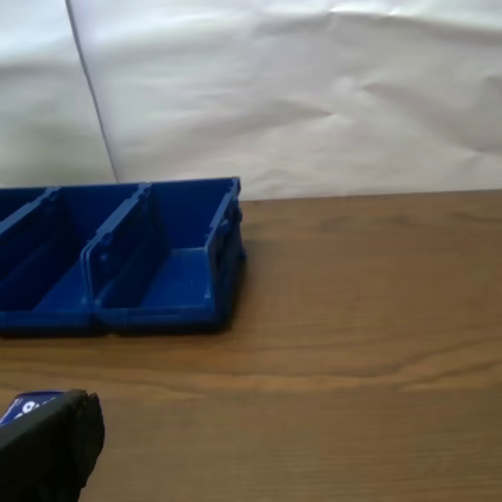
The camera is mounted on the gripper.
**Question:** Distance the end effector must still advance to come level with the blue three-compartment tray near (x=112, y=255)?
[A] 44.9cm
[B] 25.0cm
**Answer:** B

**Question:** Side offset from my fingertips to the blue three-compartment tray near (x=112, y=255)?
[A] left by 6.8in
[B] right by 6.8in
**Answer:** A

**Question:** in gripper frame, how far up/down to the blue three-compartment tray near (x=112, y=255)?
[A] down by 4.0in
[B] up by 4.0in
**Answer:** A

